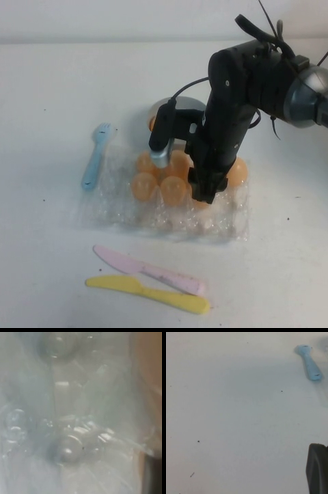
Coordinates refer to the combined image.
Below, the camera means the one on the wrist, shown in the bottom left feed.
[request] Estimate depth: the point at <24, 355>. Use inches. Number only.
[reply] 6.2
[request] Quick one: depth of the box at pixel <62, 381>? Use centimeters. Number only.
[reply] 15.8
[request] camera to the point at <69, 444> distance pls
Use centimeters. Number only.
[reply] 16.5
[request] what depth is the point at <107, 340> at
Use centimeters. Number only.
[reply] 14.9
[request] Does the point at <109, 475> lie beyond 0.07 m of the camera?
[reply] yes
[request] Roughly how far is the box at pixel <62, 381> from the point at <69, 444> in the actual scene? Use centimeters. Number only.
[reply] 2.9
